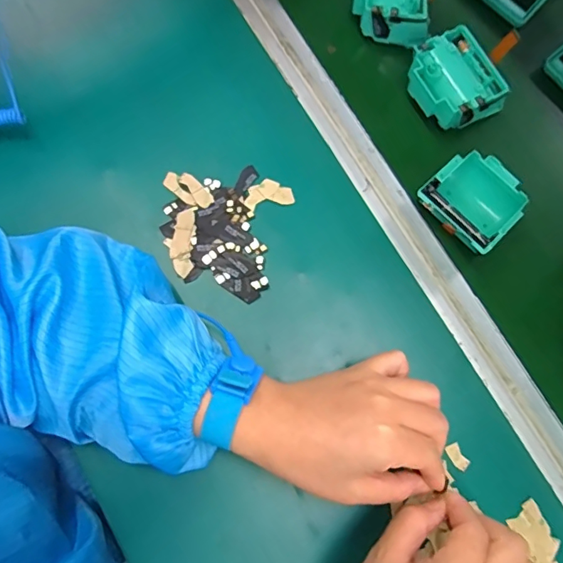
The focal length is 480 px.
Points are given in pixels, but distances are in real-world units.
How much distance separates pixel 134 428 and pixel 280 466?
94 mm

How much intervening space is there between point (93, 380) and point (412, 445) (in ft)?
0.652

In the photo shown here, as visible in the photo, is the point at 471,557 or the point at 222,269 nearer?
the point at 471,557

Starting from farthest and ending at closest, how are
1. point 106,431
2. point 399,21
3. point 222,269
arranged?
point 399,21 → point 222,269 → point 106,431

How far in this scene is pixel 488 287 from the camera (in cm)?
41.2

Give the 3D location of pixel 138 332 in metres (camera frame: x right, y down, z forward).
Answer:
(-0.086, 0.031, 0.287)

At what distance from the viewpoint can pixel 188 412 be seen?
0.295 metres

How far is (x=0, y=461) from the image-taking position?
269 millimetres

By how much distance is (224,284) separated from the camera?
0.386 metres

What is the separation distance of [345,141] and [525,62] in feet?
0.688

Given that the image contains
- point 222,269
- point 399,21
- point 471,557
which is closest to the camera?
point 471,557

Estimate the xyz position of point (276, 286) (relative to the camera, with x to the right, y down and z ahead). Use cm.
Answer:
(-0.4, 0.5, 39.2)

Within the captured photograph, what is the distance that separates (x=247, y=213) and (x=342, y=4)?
24.3cm

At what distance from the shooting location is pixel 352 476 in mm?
277

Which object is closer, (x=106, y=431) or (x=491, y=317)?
(x=106, y=431)

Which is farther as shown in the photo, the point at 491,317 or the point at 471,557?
the point at 491,317

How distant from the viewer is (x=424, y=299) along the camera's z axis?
39.9cm

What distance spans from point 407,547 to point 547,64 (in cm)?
45.2

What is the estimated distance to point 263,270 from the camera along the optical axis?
392mm

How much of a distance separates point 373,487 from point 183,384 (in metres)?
0.137

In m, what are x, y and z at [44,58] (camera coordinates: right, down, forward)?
(-0.216, -0.203, 0.448)

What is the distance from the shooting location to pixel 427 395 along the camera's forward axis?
311 millimetres

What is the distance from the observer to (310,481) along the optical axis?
283 mm
